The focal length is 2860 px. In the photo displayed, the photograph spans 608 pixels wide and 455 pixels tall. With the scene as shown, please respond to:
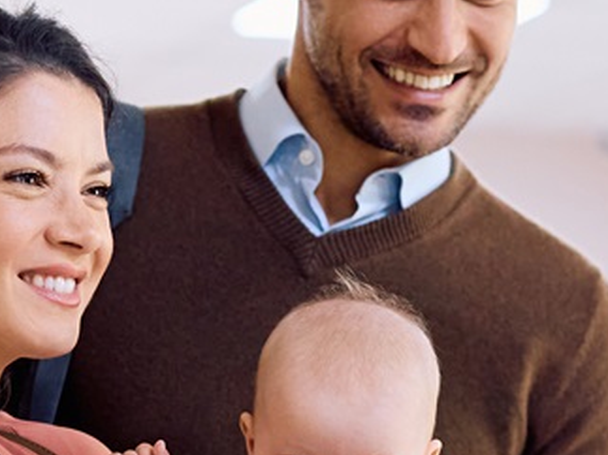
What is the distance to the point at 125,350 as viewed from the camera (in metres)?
2.18

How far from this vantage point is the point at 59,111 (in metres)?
1.96

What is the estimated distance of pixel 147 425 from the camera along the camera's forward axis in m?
2.17

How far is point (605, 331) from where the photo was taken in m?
2.30

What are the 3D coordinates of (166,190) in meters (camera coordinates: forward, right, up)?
(2.22, -0.11, 0.03)

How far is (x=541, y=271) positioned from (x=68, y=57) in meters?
0.47

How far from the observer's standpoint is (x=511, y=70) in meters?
9.17

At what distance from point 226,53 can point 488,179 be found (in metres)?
1.99

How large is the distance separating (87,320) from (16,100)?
0.29 metres

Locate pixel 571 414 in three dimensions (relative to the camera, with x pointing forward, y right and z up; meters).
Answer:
(2.27, 0.21, -0.15)

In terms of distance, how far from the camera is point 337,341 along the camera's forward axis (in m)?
2.07

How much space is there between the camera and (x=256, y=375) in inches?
84.7

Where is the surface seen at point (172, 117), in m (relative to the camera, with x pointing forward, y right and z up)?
(2.28, -0.10, 0.09)

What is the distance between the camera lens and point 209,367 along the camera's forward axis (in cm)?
217

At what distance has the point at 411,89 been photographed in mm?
2164
